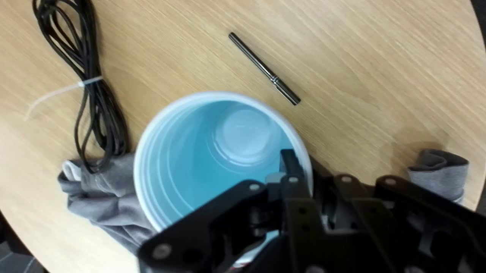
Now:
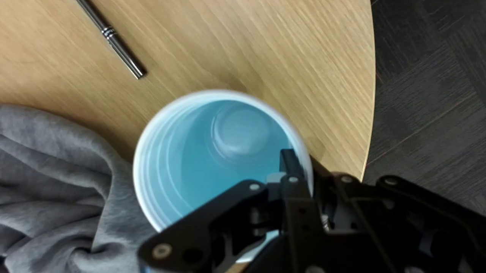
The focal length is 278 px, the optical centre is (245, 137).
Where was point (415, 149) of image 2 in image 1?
out of view
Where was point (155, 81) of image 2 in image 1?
[306, 105]
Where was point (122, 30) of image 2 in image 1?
[282, 75]
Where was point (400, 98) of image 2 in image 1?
out of view
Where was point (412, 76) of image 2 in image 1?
out of view
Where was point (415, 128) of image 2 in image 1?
out of view
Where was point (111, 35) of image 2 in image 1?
[276, 81]
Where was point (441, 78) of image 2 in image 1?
out of view
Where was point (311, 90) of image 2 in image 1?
[431, 91]
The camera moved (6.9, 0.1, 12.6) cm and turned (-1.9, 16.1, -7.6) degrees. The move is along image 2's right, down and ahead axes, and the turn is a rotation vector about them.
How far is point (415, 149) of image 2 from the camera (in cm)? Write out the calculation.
Match in image 1: out of view, so can't triangulate
Estimated depth ≈ 108.1 cm
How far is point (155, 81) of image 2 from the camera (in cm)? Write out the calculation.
Match in image 1: (306, 105)
Lens distortion: small
Corrected for the turn = (306, 105) rotated by (1.9, -16.1, 7.6) degrees = (231, 100)
Disparity in x = 231 − 155 = 76 px
Pixels from centre = 231 − 245 = -14 px
Depth = (focal length × move right − pixels from centre × move ahead) ÷ disparity = (278 × 6.9 − (-14) × 12.6) ÷ 76 = (1918.2 − (-176.4)) ÷ 76 = 2094.6 ÷ 76 = 27.6 cm
